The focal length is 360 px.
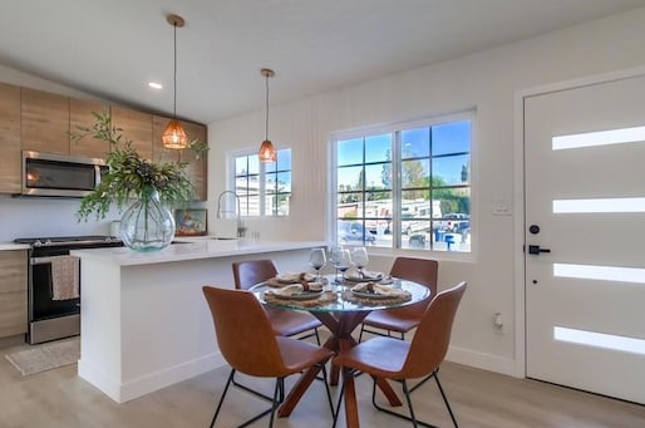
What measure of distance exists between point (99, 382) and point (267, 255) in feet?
5.07

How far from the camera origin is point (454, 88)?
2948mm

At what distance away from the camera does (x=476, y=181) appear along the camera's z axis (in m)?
2.84

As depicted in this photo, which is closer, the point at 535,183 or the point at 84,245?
the point at 535,183

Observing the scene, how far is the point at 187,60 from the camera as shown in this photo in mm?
3615

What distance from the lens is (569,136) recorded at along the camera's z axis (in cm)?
239

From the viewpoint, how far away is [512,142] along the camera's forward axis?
2622 mm

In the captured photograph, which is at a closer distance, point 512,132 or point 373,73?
point 512,132

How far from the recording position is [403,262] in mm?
2890

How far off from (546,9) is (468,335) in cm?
240

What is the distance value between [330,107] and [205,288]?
265 centimetres

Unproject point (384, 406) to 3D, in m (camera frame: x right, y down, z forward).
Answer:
(0.40, 1.22, 2.20)

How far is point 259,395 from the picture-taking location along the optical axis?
2370 millimetres

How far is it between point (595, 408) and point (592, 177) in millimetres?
1491

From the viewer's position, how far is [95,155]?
4336 millimetres

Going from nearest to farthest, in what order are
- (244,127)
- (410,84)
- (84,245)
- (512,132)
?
(512,132) → (410,84) → (84,245) → (244,127)

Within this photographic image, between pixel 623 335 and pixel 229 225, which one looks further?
pixel 229 225

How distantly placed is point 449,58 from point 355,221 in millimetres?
1732

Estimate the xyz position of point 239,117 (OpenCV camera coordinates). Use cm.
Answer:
(-107, -126, 485)

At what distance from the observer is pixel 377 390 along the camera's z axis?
242 centimetres

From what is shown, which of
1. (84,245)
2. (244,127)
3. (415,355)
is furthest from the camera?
(244,127)

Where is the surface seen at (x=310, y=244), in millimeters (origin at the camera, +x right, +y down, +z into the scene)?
(-107, 305, 3589)

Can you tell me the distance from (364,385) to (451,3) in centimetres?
266
